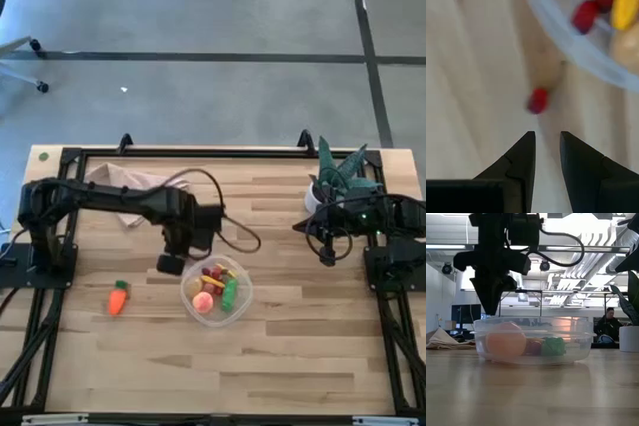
[request] What depth does the camera see the small red fruit @ (536,100) at?
[reply] 17.5 centimeters
[request] depth from camera for the spot at pixel (483,18)
[reply] 16.3 centimeters
[request] which one closer to camera, the spot at pixel (441,154) or the spot at pixel (624,39)?
[reply] the spot at pixel (624,39)
[request] Estimate how far from the lens the spot at pixel (623,112) is.
[reply] 19.1 centimeters
[request] The spot at pixel (528,204) vs the spot at pixel (530,81), which is nearer the lens?
[reply] the spot at pixel (528,204)
[request] distance from the small red fruit @ (536,100) to the spot at pixel (624,39)?
[reply] 8.4 centimeters
[request] In this picture, how far from the camera is the spot at pixel (498,42)?
[reply] 16.9 centimeters
